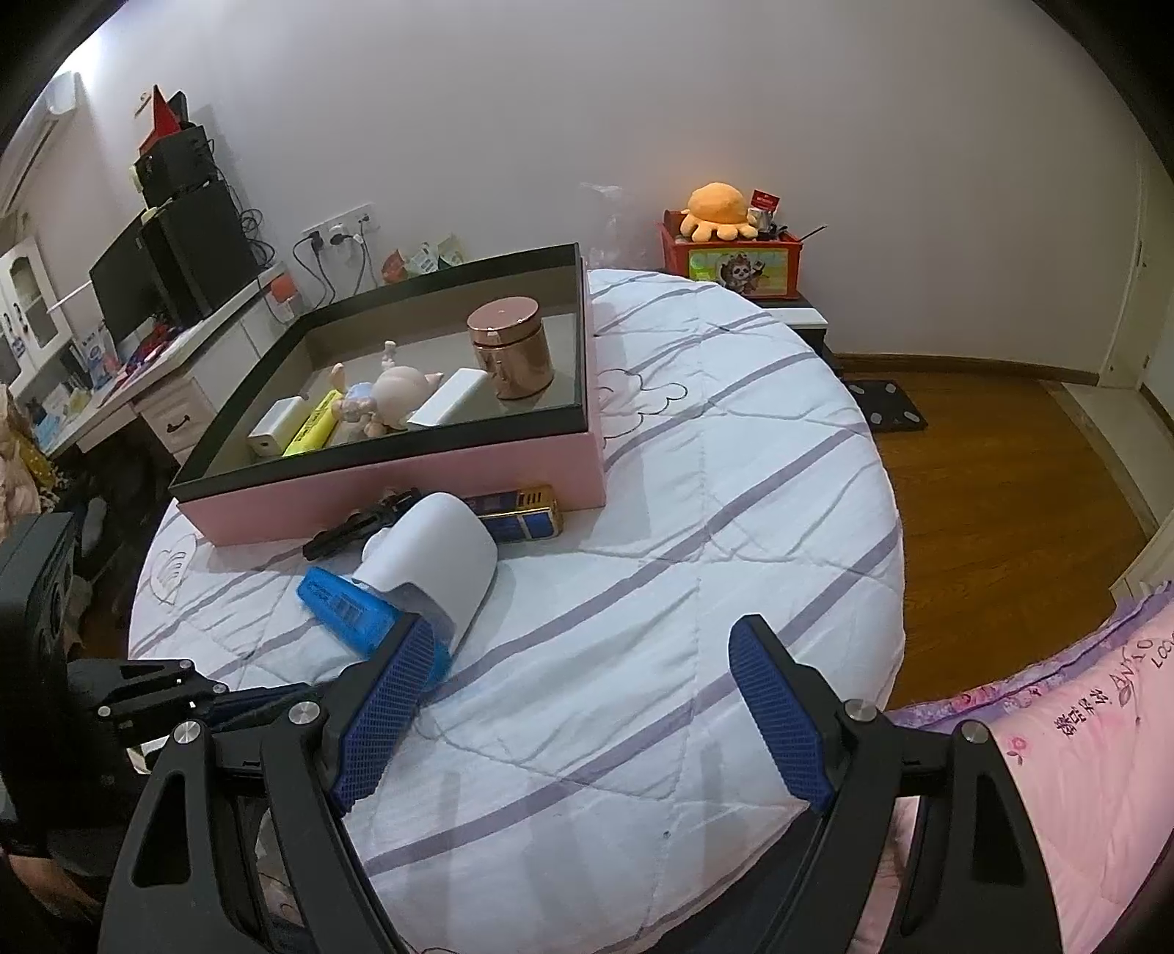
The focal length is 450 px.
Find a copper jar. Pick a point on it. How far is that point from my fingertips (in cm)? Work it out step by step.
Where the fingertips would meet: pixel (582, 627), depth ≈ 12.9 cm
Copper jar: pixel (507, 332), depth ≈ 24.7 cm
Forward = object depth − fingertip depth = 24.7 − 12.9 = 11.8 cm
Right of the fingertips ≈ -4.2 cm
Down from the fingertips ≈ -13.5 cm
Straight-line distance = √(forward² + right² + down²) = √(11.8² + (-4.2)² + (-13.5)²) = 18.4 cm
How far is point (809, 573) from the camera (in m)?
0.172
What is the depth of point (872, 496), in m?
0.193
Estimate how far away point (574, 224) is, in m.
1.061
